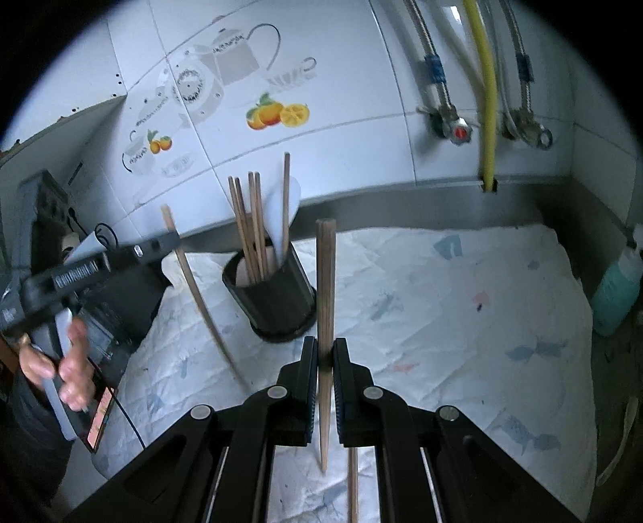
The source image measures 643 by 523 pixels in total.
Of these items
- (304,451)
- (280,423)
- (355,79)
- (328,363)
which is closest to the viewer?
(280,423)

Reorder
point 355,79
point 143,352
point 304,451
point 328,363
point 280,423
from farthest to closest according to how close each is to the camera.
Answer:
point 143,352 > point 355,79 > point 304,451 > point 328,363 > point 280,423

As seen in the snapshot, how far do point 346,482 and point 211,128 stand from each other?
20.43 inches

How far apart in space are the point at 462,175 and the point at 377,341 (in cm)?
28.8

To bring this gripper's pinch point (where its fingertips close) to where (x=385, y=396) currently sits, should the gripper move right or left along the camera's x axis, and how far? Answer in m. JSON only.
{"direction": "right", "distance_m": 0.018}

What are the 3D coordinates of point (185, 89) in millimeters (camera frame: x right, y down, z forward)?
(-230, -314, 274)

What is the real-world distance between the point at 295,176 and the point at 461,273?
30.1 cm

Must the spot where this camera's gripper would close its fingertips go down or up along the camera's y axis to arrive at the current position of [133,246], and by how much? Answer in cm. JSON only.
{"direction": "up", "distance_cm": 6.0}

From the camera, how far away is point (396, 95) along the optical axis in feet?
0.859

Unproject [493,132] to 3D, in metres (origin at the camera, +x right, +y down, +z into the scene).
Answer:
(0.244, -0.207, 0.244)

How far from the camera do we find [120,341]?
16.70 inches

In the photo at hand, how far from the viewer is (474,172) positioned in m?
0.312

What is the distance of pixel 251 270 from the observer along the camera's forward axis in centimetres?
34.0

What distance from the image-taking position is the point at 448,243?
1.119 feet

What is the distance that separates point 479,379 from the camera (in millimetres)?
212

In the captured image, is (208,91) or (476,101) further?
(208,91)

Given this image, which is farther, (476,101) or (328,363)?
(476,101)

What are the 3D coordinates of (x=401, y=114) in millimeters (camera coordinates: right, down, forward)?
(111, -231, 281)

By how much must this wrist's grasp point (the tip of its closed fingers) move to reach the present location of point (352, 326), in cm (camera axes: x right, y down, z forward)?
(3.9, 2.9, 19.6)

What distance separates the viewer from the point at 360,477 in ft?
0.586

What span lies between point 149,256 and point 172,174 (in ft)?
1.123

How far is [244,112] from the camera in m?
0.307

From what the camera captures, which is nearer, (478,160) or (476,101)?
(476,101)

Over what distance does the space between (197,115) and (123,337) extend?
0.515m

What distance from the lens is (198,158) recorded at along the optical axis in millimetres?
368

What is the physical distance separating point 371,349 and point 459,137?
0.929 feet

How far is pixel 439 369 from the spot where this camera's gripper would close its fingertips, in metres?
0.184
